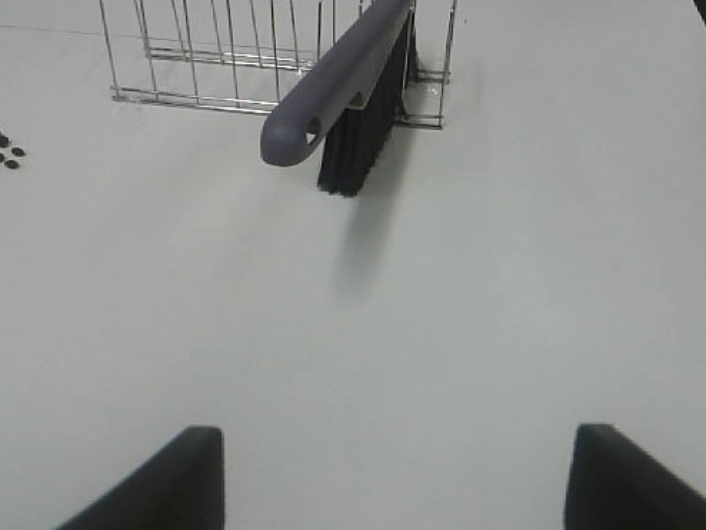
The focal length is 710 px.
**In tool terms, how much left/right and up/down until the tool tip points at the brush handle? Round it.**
Left: 3 cm; up: 4 cm

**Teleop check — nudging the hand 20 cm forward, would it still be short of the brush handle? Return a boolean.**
True

